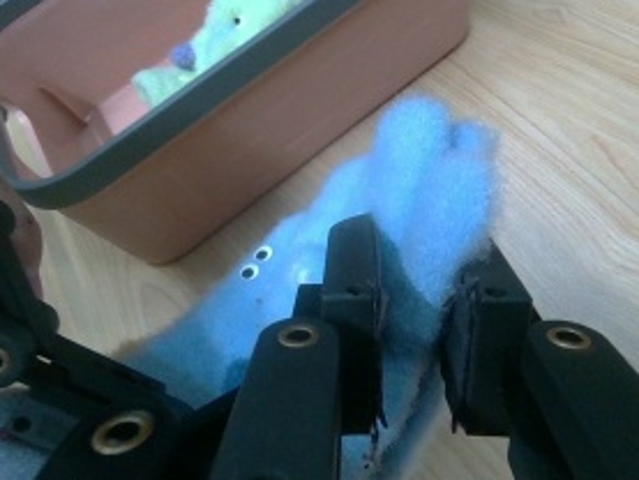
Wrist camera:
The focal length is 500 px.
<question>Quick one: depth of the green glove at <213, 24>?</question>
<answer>306 mm</answer>
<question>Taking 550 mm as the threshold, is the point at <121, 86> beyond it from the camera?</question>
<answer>no</answer>
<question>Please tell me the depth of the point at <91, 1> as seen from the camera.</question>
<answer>340 mm</answer>
